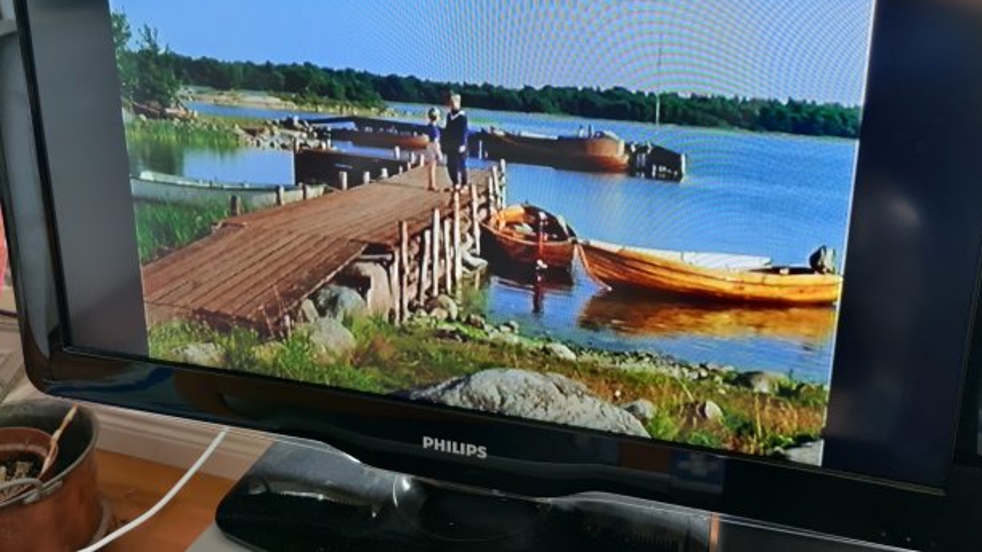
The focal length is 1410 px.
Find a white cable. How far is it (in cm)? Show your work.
Pixel: (166, 496)
Opposite edges: (79, 551), (228, 432)
Apparent size = √((228 − 79)² + (551 − 432)²) = 191 px
Actual size ≈ 16.0 cm
Depth = focal length × actual size / apparent size = 1410 × 16.0 / 191 = 118.1 cm
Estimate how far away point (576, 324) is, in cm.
98.9
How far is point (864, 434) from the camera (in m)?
0.966
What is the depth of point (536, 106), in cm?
95.2
